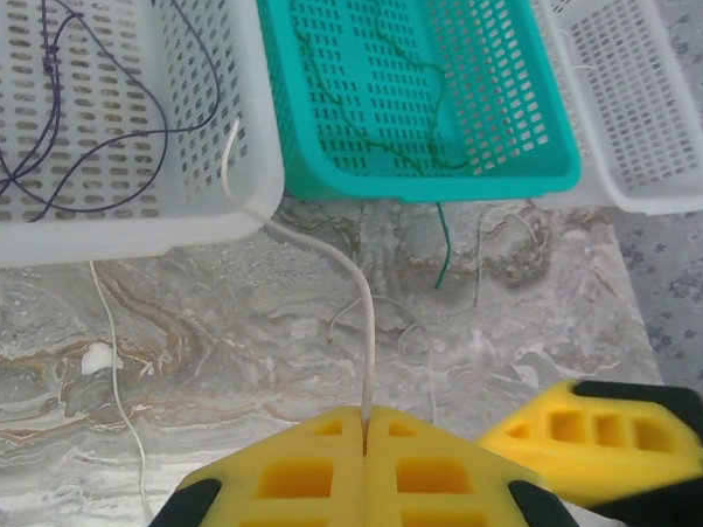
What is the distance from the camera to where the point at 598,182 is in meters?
0.398

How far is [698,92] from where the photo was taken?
21.42 inches

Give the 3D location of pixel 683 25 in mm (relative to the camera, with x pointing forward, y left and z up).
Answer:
(550, -408, 293)

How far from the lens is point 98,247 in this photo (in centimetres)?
18.9

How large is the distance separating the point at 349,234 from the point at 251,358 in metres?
0.128

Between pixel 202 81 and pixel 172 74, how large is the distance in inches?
1.82

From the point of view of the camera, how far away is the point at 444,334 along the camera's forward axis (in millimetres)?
400

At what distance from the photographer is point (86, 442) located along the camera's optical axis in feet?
0.843

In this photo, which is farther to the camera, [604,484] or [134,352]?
[134,352]

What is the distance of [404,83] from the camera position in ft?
1.479

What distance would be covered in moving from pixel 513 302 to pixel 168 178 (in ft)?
1.091

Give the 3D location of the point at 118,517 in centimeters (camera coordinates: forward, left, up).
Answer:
(25.5, 13.0, -14.1)

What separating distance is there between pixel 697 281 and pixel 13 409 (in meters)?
0.695

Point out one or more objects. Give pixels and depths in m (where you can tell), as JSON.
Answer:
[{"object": "green cable", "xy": [447, 249]}, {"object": "thin white cable", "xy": [370, 332]}, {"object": "teal plastic basket", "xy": [550, 145], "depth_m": 0.389}, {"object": "white slotted plastic basket", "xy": [257, 131], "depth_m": 0.240}, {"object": "marbled table", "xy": [211, 318], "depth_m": 0.308}]

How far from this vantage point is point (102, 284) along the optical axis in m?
0.281

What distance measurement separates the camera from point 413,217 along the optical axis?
417 millimetres

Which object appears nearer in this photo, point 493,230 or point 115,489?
point 115,489

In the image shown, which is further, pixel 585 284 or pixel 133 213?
pixel 585 284
